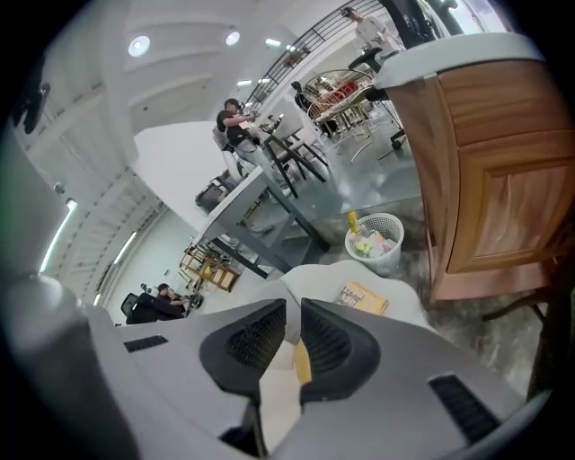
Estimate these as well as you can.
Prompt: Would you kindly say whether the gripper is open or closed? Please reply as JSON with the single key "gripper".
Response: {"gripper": "closed"}

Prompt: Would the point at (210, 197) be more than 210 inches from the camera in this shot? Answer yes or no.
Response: no

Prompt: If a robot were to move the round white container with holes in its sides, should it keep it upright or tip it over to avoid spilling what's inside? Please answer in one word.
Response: Upright

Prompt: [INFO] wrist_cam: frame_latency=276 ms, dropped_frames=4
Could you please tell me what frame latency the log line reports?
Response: The log line reports a frame latency of 276 ms.

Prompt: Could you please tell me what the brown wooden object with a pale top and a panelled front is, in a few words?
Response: A wooden cabinet

